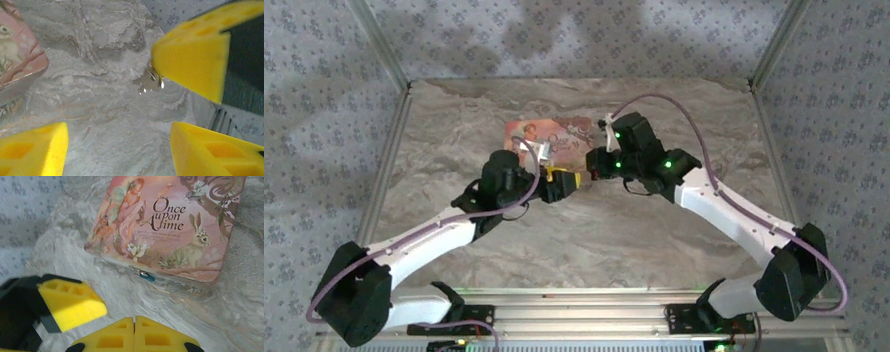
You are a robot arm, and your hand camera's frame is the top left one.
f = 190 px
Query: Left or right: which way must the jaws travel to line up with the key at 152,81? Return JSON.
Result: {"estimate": "right"}
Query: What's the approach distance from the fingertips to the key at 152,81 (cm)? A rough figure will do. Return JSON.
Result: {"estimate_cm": 3}
